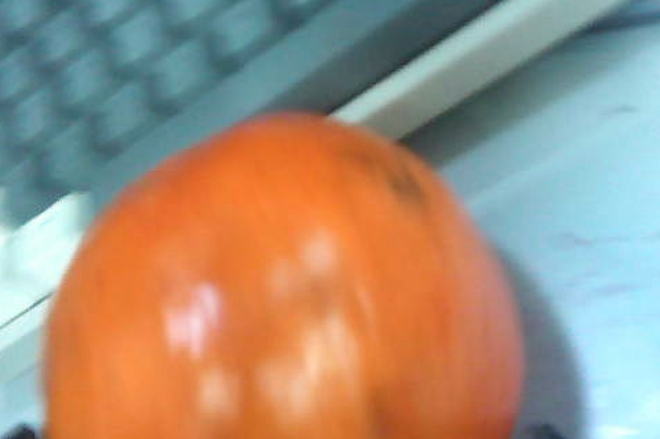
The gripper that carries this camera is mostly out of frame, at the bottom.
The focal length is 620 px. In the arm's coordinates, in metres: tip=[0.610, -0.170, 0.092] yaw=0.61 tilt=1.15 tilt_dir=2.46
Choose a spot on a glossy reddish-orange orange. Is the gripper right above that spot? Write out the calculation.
Glossy reddish-orange orange: at (284, 318)
Where the gripper would land: (282, 433)
Error right in the picture ~ 0.015 m
Error up in the picture ~ 0.008 m
Picture right, in the arm's axes = (cos(yaw), sin(yaw)) = (cos(0.61), sin(0.61)) = (0.820, 0.573)
Picture up, in the arm's axes = (-sin(yaw), cos(yaw)) = (-0.573, 0.820)
Move = error right * picture right + error up * picture up = 0.015 * (0.820, 0.573) + 0.008 * (-0.573, 0.820) = (0.008, 0.015) m
Goal = tip + move = (0.610, -0.170) + (0.008, 0.015) = (0.618, -0.155) m
Distance to move = sqrt(0.008**2 + 0.015**2) = 0.017 m
Lined up (within 0.02 m)? 0.017 < 0.02, so yes
